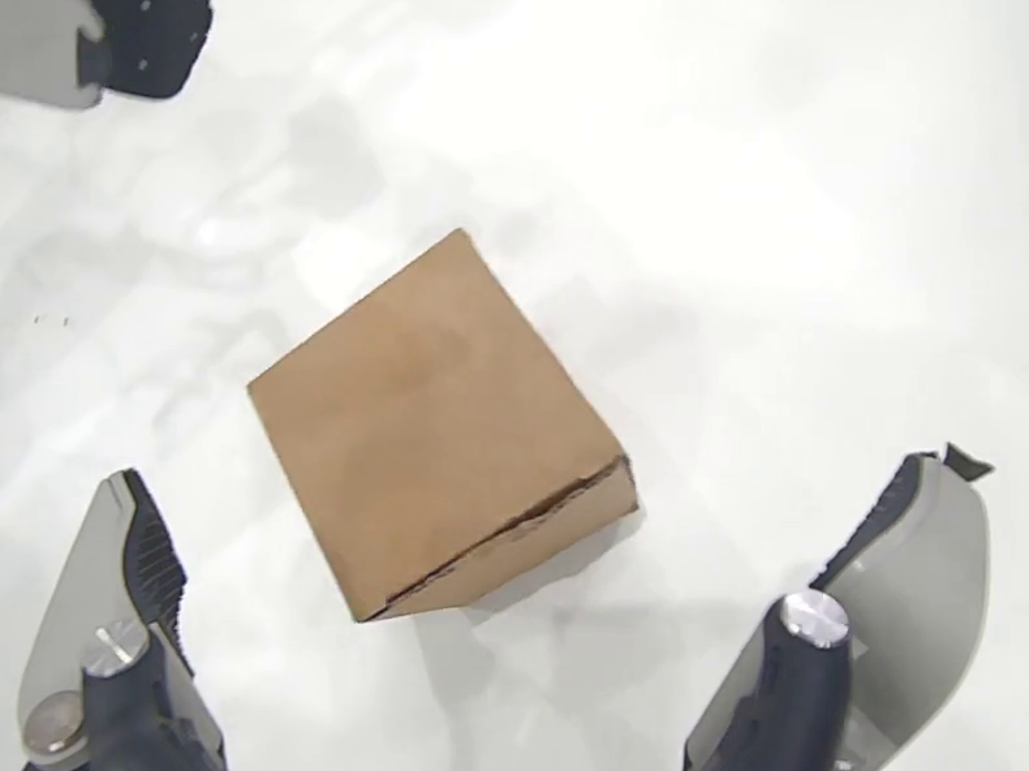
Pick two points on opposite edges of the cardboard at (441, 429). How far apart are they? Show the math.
Actual span: about 8.4 cm
Edge pixels: (303, 510), (559, 362)
Span in pixels = sqrt((559 - 303)^2 + (510 - 362)^2) = 296 px
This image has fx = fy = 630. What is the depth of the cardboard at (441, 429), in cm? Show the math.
Distance from the camera = focal length * actual span / span in pixels = 630 * 8.4 / 296 = 17.9 cm
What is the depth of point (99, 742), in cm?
6.7
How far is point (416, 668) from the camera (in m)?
0.24
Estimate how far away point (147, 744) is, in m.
0.07
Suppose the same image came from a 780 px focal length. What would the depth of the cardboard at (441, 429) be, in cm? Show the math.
Distance from the camera = focal length * actual span / span in pixels = 780 * 8.4 / 296 = 22.1 cm
